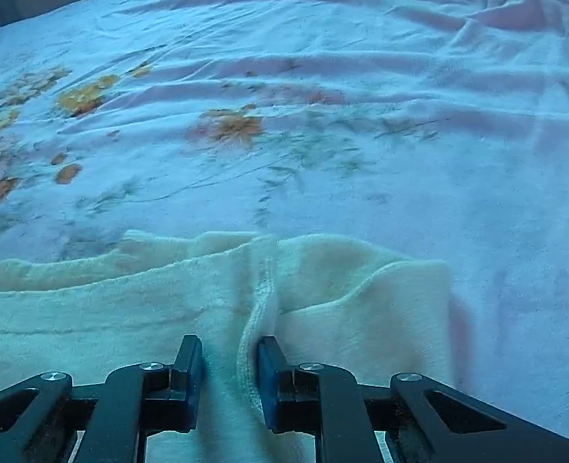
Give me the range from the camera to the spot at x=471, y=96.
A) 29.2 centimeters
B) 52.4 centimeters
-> A
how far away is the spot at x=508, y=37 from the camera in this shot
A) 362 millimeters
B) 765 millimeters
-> A
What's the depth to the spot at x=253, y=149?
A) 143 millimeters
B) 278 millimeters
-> B
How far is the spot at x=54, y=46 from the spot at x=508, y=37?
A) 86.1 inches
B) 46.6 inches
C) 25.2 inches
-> C
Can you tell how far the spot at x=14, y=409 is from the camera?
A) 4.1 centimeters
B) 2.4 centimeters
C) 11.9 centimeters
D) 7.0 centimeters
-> D
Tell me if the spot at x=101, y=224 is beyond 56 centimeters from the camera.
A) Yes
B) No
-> B
